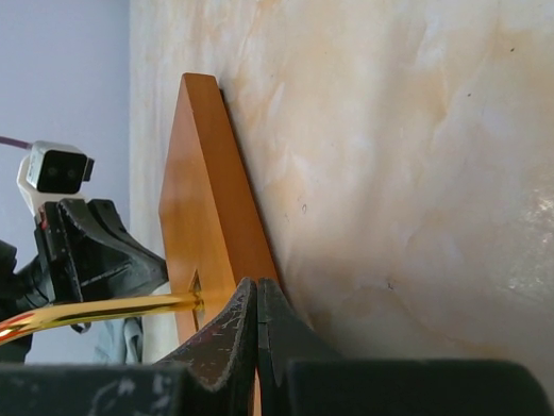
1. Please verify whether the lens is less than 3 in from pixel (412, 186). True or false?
false
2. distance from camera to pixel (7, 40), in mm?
645 mm
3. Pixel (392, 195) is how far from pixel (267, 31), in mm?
105 mm
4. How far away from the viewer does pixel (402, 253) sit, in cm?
10.4 cm
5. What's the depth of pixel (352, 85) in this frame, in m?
0.123 m
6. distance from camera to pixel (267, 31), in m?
0.177 m
